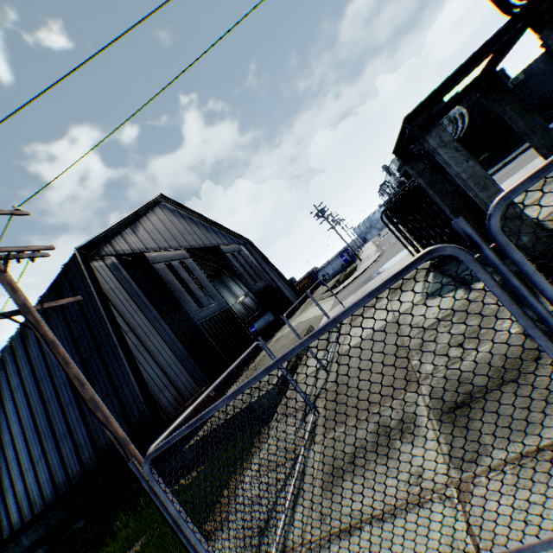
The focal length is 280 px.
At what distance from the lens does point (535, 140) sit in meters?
6.05

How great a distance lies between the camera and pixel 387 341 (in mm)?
7125

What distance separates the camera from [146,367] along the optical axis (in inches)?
531

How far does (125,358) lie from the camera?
1256cm

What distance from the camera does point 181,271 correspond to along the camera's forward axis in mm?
20562

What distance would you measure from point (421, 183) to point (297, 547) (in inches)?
294

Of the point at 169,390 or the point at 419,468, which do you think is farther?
the point at 169,390

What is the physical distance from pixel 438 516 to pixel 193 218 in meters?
29.1

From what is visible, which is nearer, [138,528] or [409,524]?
[409,524]

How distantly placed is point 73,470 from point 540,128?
22111mm

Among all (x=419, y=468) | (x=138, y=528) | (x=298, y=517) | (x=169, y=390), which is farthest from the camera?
(x=169, y=390)

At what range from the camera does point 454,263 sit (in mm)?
8797

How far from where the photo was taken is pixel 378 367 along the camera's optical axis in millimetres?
6203

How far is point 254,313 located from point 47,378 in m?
26.0

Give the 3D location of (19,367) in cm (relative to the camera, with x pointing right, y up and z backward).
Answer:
(-1554, -551, -1672)

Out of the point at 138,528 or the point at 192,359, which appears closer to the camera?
the point at 138,528

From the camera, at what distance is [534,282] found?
5.39 ft

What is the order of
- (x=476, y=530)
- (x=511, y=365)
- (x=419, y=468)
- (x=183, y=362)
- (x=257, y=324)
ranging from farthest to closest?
1. (x=257, y=324)
2. (x=183, y=362)
3. (x=511, y=365)
4. (x=419, y=468)
5. (x=476, y=530)

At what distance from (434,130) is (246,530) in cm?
739

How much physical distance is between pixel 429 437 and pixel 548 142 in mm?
6779

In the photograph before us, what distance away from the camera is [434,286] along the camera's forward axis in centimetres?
823

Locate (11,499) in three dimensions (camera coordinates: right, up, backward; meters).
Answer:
(-15.92, -13.43, -16.62)

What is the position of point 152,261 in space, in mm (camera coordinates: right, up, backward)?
(-8429, 1028, -18797)
